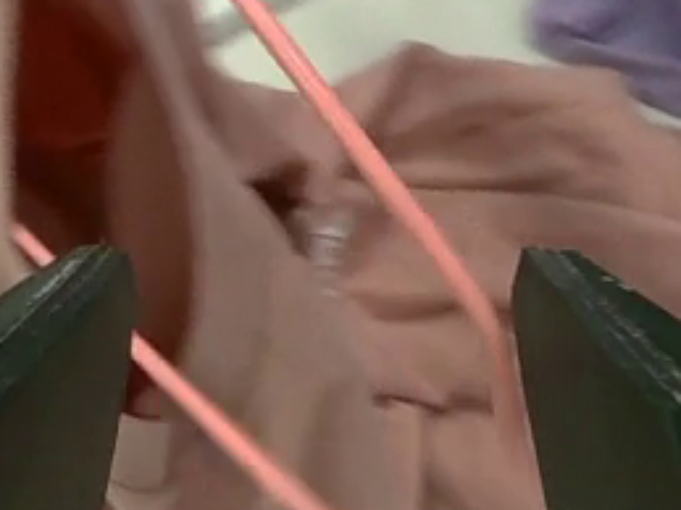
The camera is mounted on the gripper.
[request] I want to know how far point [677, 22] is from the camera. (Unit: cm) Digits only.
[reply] 53.6
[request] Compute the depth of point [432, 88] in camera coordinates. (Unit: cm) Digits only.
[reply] 51.0
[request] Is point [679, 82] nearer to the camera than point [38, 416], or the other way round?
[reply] point [38, 416]
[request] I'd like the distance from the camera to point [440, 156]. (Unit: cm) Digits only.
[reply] 50.5
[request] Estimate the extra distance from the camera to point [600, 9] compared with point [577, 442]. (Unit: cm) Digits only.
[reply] 42.1
